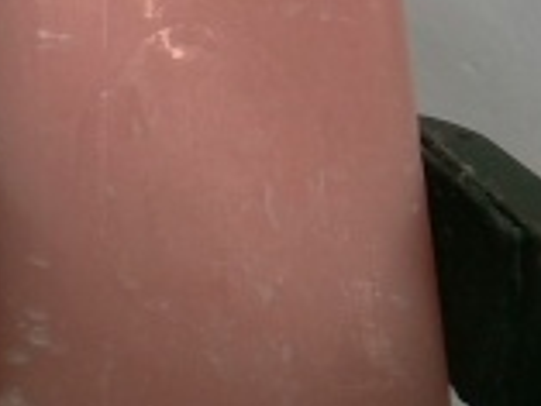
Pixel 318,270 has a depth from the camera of 0.081 m.
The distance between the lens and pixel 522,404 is 0.078 m.
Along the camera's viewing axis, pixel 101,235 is 0.077 m out.
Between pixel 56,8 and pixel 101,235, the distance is 0.026 m.
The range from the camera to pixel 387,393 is 0.080 m.
